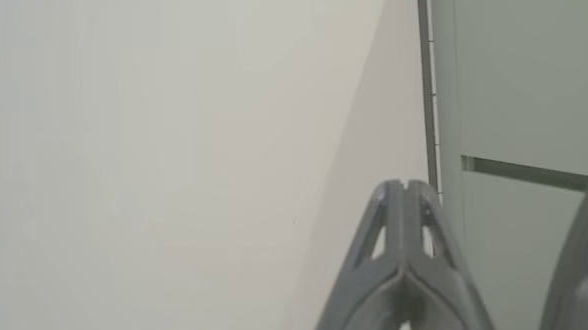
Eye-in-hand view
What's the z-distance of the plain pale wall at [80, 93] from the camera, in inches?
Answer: 26.7 inches
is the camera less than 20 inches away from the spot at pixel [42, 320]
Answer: No
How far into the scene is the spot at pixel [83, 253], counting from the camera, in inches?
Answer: 28.9 inches
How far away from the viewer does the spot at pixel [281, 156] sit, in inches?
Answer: 32.1 inches
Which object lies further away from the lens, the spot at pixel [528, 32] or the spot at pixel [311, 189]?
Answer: The spot at pixel [311, 189]
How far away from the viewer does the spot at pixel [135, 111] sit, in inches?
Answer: 28.1 inches
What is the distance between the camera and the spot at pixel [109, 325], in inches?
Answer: 30.4 inches
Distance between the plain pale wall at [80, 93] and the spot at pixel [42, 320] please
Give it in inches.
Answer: 11.7 inches
